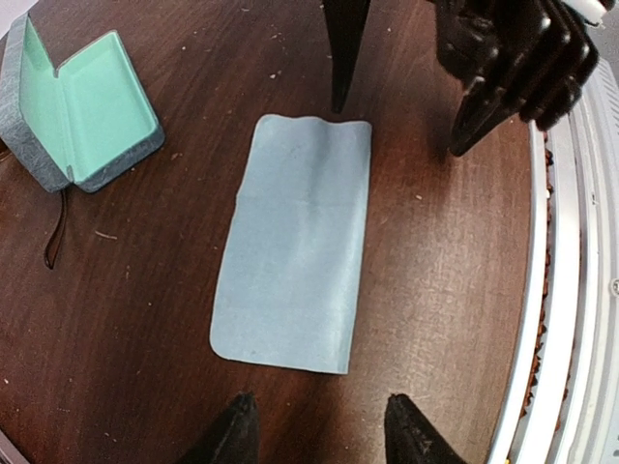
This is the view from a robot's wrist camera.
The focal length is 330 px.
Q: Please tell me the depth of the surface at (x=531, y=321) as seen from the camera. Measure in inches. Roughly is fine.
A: 6 inches
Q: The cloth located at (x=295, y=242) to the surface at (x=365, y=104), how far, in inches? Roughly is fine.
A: 4 inches
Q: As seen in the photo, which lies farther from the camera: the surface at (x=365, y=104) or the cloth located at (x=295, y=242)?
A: The surface at (x=365, y=104)
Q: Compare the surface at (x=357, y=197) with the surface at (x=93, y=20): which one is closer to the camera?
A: The surface at (x=357, y=197)
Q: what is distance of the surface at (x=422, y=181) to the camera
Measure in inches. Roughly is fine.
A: 7 inches
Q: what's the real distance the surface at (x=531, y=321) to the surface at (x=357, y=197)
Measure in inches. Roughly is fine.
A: 5 inches
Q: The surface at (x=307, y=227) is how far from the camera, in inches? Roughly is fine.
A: 7 inches
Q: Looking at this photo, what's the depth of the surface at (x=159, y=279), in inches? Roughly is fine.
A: 6 inches
